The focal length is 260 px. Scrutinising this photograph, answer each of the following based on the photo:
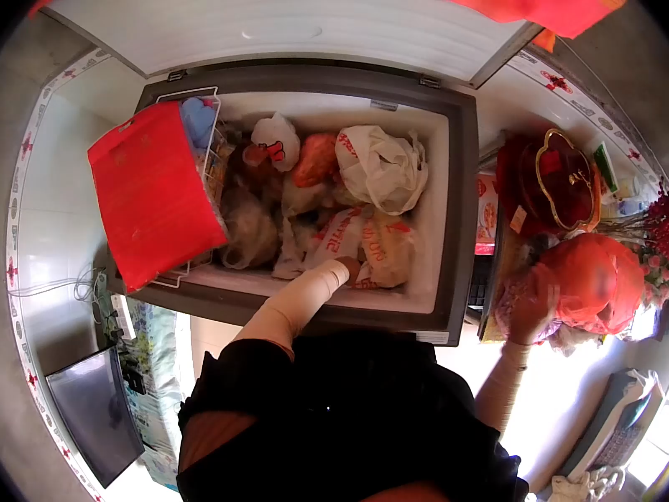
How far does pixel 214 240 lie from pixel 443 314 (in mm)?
477

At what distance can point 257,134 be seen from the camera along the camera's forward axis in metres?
0.558

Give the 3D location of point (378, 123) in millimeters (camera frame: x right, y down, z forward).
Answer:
(108, -317, 574)

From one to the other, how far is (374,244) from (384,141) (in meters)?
0.249

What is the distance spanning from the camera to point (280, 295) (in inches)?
14.96

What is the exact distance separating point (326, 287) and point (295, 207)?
1.312ft

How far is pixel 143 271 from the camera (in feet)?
1.458

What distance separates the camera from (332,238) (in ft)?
2.405

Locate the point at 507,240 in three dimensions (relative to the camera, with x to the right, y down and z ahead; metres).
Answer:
(0.477, -0.030, 0.594)

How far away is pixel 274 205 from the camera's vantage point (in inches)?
33.84

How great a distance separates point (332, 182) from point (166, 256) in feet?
1.596

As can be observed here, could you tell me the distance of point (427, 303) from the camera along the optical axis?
0.516 meters

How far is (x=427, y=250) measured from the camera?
0.543m

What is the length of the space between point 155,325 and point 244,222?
665 millimetres

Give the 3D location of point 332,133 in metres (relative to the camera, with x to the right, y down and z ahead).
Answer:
(-0.007, -0.303, 0.616)

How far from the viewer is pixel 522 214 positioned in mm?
570

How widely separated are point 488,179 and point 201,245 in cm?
101.2

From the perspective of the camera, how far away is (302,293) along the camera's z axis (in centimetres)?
37.7
